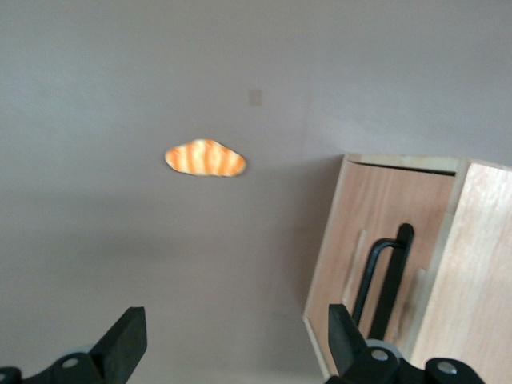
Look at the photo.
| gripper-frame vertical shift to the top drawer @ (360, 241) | 5.8 cm down |
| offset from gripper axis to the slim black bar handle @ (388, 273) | 16.0 cm to the right; 6.5 cm down |
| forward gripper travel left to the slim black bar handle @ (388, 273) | 17.7 cm |
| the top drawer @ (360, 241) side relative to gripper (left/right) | right |
